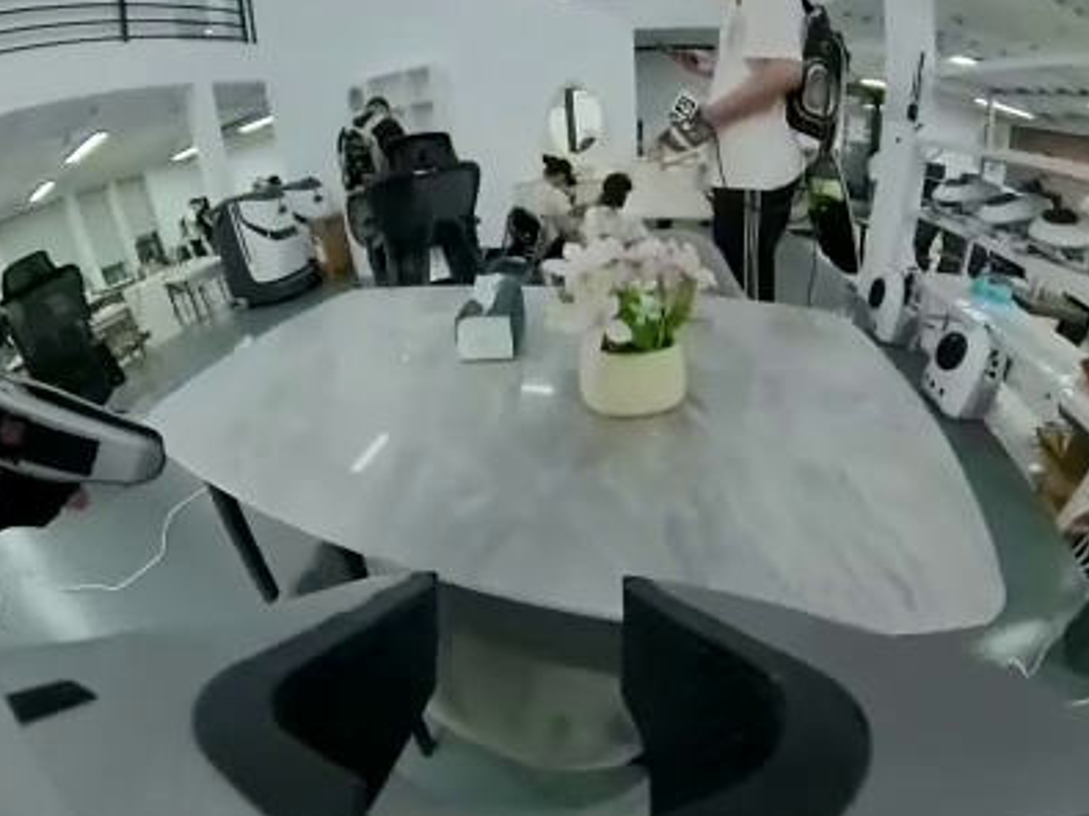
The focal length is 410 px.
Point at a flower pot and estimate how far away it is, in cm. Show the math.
Location: (635, 376)
Edge pixels: (580, 374), (685, 374)
Apparent span = 685 − 580 = 105 px
True span ≈ 11.7 cm
Distance = focal length × true span ÷ apparent span = 410 × 11.7 ÷ 105 = 45.7 cm
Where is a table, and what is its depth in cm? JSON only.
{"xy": [569, 475], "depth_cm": 39.6}
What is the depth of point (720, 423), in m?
0.442
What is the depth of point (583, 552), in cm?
31.9
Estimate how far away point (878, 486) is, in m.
0.329
